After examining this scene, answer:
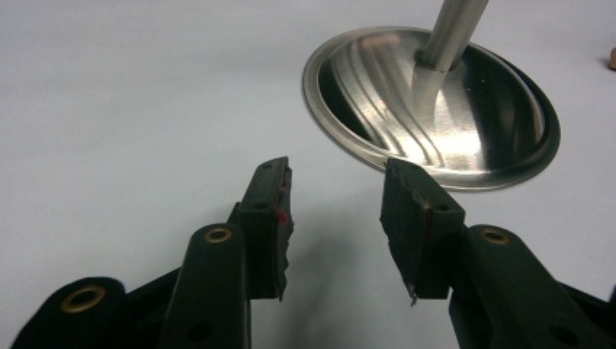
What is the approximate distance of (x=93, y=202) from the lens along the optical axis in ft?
0.42

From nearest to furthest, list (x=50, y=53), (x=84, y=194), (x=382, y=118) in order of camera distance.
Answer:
1. (x=84, y=194)
2. (x=382, y=118)
3. (x=50, y=53)

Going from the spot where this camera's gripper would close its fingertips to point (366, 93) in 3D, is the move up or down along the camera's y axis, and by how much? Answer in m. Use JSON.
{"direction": "up", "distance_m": 0.046}

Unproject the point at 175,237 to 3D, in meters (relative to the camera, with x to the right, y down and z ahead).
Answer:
(-0.051, 0.024, 0.121)

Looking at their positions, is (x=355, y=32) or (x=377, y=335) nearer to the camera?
(x=377, y=335)

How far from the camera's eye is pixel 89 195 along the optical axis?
13.0cm

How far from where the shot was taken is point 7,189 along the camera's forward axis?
129 mm

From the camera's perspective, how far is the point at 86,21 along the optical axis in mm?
213

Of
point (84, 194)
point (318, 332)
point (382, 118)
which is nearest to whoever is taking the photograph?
point (318, 332)

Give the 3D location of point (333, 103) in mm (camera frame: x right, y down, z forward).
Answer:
(13, -37, 167)

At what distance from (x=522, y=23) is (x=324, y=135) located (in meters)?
0.22

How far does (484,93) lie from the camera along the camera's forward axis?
0.560 ft

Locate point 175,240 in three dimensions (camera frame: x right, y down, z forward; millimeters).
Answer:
(-51, 25, 121)

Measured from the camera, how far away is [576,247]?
5.14 inches

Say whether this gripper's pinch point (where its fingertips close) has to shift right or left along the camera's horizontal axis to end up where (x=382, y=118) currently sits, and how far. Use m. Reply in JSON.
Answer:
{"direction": "right", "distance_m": 0.028}

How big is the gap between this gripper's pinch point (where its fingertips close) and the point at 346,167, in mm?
38

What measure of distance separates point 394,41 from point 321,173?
11.3cm

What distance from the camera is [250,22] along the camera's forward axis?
22.7 cm

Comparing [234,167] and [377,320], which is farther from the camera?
[234,167]

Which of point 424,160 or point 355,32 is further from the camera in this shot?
point 355,32

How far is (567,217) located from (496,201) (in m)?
0.03

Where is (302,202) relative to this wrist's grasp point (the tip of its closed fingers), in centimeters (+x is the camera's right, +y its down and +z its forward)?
(-1.2, 1.0, 2.3)

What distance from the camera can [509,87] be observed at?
0.572 ft

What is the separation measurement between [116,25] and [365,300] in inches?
9.14

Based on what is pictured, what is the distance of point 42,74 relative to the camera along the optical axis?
175 millimetres

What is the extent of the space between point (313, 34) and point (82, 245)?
0.19 m

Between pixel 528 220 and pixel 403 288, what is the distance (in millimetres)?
69
